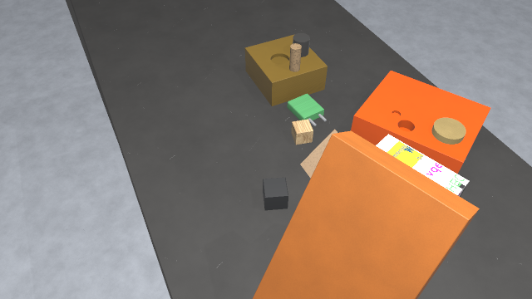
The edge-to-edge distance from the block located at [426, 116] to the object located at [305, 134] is 54 mm.
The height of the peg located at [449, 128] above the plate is 10 mm.
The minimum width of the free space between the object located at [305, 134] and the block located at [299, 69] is 67 mm.
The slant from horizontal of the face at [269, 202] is 90°.
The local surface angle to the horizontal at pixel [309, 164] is 42°.
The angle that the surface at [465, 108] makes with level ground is 0°.
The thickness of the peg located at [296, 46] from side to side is 17 mm.
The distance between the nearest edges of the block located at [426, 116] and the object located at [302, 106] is 45 mm.
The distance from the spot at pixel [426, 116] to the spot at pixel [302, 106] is 180 mm.
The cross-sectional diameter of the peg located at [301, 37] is 27 mm.
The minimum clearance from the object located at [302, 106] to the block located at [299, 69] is 10 mm.
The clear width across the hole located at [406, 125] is 23 mm.
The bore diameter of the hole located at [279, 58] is 30 mm.
